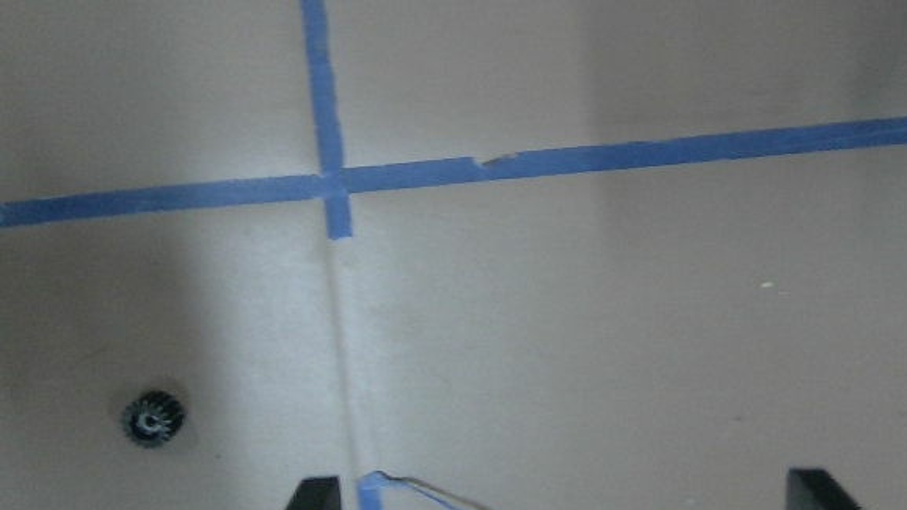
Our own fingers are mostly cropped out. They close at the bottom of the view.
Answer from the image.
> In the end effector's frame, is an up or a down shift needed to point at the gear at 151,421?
Down
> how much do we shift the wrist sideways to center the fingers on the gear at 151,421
0.175 m left
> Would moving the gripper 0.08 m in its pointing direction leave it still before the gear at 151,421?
Yep
